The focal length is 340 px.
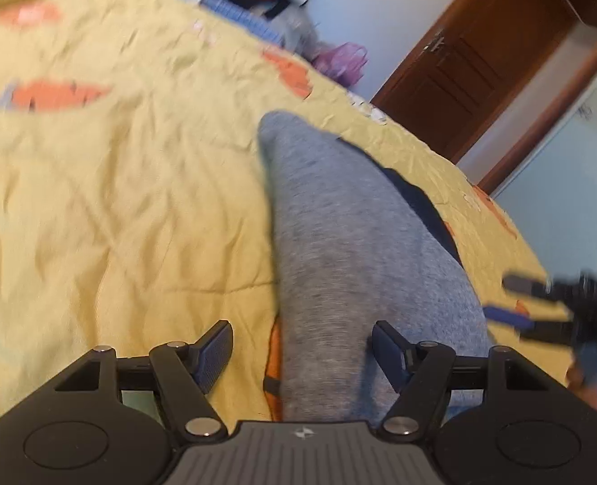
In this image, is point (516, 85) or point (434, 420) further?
point (516, 85)

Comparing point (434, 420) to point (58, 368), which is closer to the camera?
point (434, 420)

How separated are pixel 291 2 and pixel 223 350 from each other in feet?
6.314

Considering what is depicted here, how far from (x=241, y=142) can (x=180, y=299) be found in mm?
171

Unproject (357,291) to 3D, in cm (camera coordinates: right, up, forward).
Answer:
(2.9, -2.4, 16.2)

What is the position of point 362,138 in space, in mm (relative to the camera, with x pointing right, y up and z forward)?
(96, 156, 484)

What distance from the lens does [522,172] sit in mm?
1294

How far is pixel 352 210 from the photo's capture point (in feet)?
0.660

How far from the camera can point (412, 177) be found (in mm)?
502

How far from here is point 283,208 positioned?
0.208 m

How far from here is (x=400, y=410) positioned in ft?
0.211

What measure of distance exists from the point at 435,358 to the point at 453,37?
250.7 cm

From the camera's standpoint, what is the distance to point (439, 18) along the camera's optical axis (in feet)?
5.926

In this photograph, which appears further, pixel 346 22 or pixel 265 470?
pixel 346 22

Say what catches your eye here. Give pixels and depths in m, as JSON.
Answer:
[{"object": "brown door", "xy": [479, 64], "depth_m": 1.970}, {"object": "small grey garment", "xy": [344, 258], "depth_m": 0.173}, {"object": "yellow quilt", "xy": [105, 199], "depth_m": 0.161}]

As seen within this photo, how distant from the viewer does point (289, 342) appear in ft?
0.489

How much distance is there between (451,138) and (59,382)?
2817mm

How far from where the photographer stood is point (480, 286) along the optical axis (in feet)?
1.234
